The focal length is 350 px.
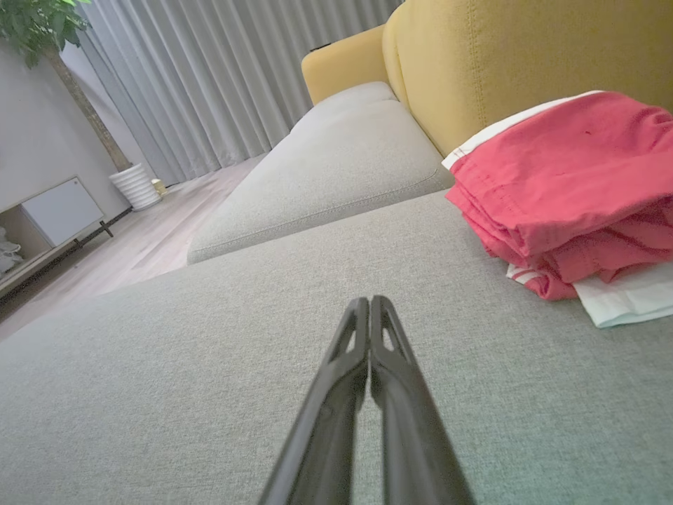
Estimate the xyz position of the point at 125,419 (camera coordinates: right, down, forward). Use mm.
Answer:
(-150, 120, 247)

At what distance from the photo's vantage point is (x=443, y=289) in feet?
0.793

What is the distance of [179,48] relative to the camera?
349.0cm

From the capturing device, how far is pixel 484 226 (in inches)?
8.80

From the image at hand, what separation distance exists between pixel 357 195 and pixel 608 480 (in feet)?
1.780

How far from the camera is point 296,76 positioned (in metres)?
3.534

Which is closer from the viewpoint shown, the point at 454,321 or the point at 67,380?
the point at 454,321

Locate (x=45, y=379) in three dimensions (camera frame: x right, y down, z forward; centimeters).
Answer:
(-28.7, 12.5, 34.6)

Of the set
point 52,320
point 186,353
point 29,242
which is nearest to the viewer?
point 186,353

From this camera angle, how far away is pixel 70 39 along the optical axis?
2.901m

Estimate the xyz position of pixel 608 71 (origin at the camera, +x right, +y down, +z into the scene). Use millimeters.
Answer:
(358, -240, 434)

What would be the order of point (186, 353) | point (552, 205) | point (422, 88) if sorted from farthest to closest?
point (422, 88) → point (186, 353) → point (552, 205)

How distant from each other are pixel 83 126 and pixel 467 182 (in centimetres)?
395.5

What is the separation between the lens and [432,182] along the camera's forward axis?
0.607 meters

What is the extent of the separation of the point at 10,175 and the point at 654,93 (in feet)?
11.281

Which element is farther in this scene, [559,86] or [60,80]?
[60,80]

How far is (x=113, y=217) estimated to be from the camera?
330.0cm

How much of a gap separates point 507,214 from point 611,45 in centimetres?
40.7

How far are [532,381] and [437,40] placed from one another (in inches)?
23.32

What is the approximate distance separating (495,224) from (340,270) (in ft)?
0.474

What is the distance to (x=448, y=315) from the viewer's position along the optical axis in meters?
0.218

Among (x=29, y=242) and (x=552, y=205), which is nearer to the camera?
(x=552, y=205)

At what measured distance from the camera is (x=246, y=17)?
3.337 meters
